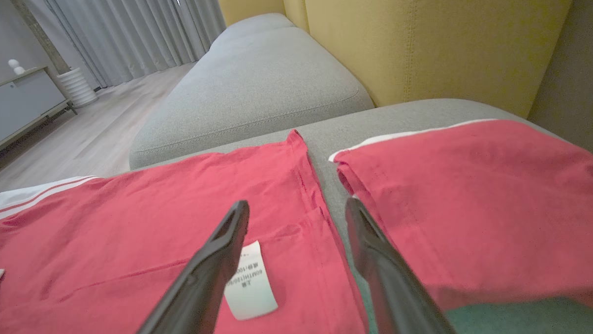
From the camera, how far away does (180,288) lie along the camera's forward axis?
63mm

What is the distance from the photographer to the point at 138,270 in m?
0.18

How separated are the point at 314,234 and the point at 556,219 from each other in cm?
14.0

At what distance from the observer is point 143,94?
2.35m

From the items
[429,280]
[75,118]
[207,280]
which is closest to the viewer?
[207,280]

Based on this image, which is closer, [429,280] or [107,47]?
[429,280]

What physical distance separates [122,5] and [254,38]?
282.5 centimetres

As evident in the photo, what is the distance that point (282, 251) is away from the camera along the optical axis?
16.9 centimetres

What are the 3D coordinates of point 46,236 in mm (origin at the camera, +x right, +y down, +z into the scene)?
(-258, 71, 232)

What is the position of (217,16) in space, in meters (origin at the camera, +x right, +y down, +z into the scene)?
(-0.951, -1.792, 3.013)

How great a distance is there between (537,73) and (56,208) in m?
0.77

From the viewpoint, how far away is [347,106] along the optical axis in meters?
0.49

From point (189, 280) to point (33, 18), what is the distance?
366.0 centimetres

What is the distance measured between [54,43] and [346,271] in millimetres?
3906

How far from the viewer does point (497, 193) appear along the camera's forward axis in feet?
0.45

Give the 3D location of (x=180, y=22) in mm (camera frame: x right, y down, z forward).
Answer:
(-1389, -1731, 2996)

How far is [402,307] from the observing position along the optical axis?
0.06 metres

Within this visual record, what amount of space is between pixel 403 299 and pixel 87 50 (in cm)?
419.8

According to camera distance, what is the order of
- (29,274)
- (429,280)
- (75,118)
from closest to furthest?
(429,280), (29,274), (75,118)

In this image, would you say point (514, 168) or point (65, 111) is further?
point (65, 111)

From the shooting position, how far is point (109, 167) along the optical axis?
1.25m

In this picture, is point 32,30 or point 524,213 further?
point 32,30

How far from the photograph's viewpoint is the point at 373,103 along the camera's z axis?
0.55 meters
